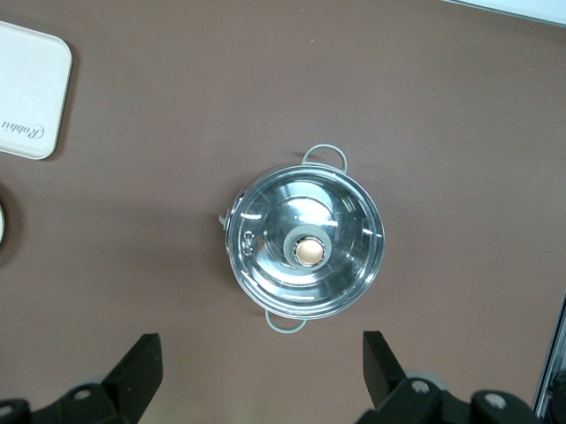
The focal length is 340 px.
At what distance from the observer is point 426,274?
675 millimetres

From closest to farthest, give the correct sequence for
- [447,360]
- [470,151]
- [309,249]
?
[309,249] < [470,151] < [447,360]

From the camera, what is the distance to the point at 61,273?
0.651 meters

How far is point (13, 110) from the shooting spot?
0.609 metres

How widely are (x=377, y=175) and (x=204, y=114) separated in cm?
34.3

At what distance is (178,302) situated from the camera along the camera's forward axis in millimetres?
664

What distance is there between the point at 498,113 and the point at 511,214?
0.649ft

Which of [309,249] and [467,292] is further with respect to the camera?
[467,292]

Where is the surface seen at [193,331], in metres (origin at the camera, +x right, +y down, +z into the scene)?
(-0.181, 0.233, 0.671)

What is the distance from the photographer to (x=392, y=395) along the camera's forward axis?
0.349ft

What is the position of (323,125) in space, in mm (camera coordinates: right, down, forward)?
(71, -164, 639)

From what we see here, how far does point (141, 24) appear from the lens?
0.610 metres

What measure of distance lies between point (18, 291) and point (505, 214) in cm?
95.8

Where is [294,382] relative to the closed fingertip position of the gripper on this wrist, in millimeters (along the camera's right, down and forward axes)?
(30, 284, 525)

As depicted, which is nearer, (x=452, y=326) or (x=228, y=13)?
(x=228, y=13)

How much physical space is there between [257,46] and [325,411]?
72.7 cm

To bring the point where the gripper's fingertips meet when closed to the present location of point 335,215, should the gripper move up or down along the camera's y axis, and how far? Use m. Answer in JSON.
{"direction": "up", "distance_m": 0.057}

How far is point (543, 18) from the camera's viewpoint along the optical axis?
2.065ft

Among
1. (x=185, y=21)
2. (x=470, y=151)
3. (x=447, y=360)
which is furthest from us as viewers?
(x=447, y=360)

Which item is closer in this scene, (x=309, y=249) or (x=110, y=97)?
(x=309, y=249)

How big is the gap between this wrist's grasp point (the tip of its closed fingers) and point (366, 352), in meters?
0.050

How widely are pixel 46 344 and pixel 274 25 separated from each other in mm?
749

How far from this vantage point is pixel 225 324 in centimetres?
67.2

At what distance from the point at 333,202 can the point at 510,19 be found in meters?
0.481

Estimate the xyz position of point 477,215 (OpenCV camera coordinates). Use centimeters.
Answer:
(37.6, 0.3, 66.7)

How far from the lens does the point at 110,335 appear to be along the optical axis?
2.184ft

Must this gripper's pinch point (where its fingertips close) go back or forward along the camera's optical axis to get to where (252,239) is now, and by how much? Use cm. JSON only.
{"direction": "forward", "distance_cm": 40.7}
